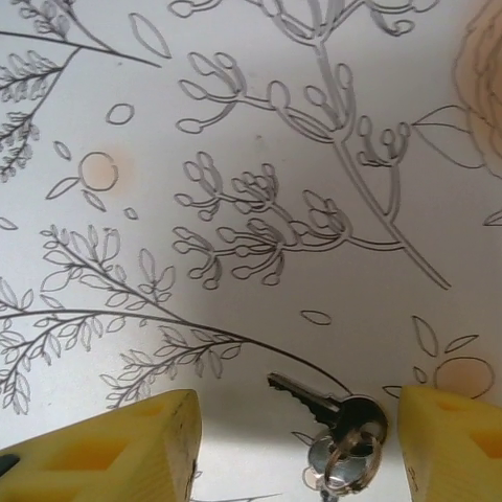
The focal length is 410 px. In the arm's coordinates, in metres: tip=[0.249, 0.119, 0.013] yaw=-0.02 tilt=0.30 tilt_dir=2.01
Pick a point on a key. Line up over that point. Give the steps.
Key: pixel (321, 402)
Spot straight below the gripper: (300, 400)
Error right in the picture ≈ 0.005 m
Error up in the picture ≈ 0.000 m
Picture right, in the arm's axes = (cos(yaw), sin(yaw)) = (cos(-0.02), sin(-0.02)) = (1.000, -0.020)
Picture up, in the arm's axes = (-sin(yaw), cos(yaw)) = (0.020, 1.000)
Move = error right * picture right + error up * picture up = 0.005 * (1.000, -0.020) + 0.000 * (0.020, 1.000) = (0.005, 0.000) m
Goal = tip + move = (0.249, 0.119) + (0.005, 0.000) = (0.254, 0.119) m
Distance to move = sqrt(0.005^2 + 0.000^2) = 0.005 m
Lined up before moving (within 0.02 m)? 0.005 < 0.02, so yes
